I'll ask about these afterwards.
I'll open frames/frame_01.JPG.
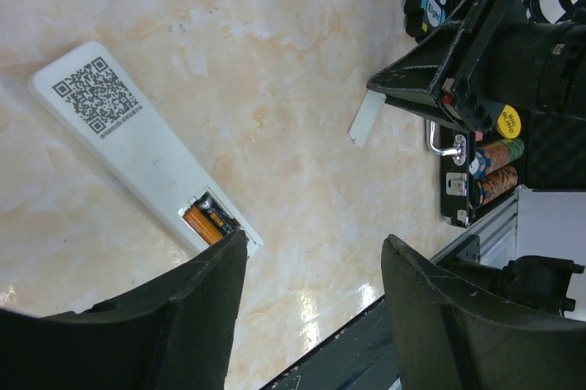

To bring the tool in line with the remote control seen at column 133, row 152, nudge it left.
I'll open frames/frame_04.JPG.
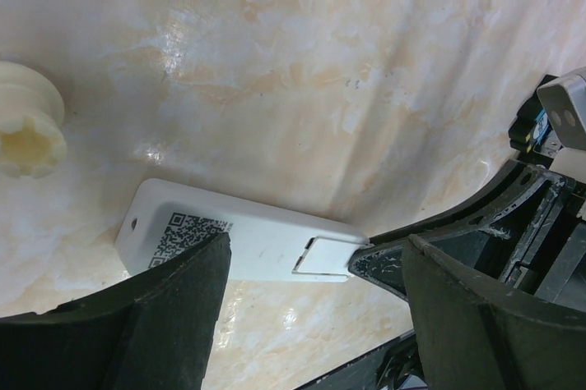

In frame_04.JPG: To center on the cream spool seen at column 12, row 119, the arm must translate left.
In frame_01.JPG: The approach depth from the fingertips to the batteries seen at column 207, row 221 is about 4 centimetres.
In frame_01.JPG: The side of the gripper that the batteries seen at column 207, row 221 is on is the left.
